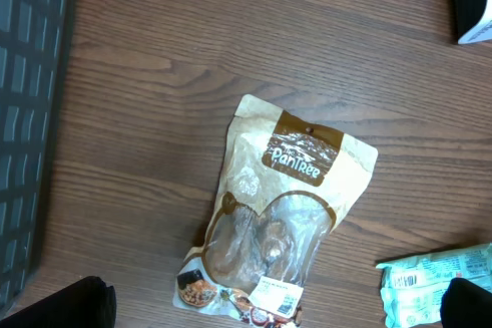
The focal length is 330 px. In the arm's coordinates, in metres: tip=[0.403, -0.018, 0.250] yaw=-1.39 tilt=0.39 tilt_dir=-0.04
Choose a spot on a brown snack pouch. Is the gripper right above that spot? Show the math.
Brown snack pouch: pixel (298, 166)
Where the gripper would land: (244, 197)
Offset right in the picture ≈ 0.053 m
Offset up in the picture ≈ 0.031 m
Picture right, in the arm's axes = (cos(yaw), sin(yaw)) = (cos(-1.39), sin(-1.39)) = (0.180, -0.984)
Picture up, in the arm's axes = (-sin(yaw), cos(yaw)) = (0.984, 0.180)
Move = offset right × picture right + offset up × picture up = 0.053 × (0.180, -0.984) + 0.031 × (0.984, 0.180) = (0.040, -0.047) m
New position = tip + move = (0.403, -0.018) + (0.040, -0.047) = (0.443, -0.065) m
Length of the move = √(0.040² + (-0.047)²) = 0.062 m
Lined up (within 0.02 m)? 0.062 ≥ 0.02, so no
